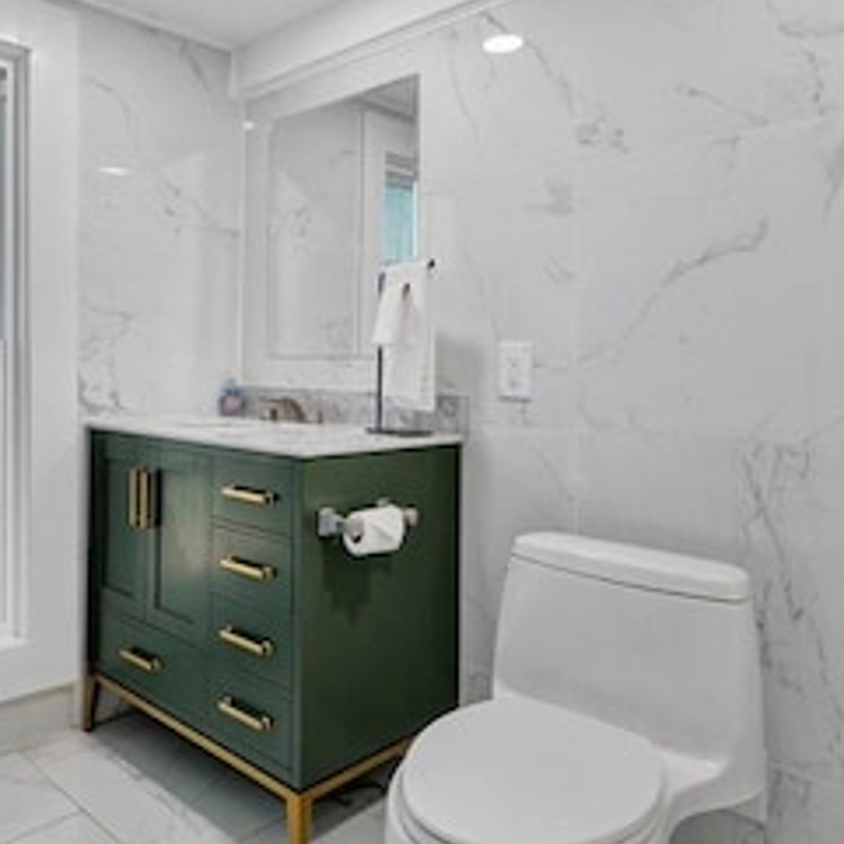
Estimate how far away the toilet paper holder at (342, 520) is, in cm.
183.5
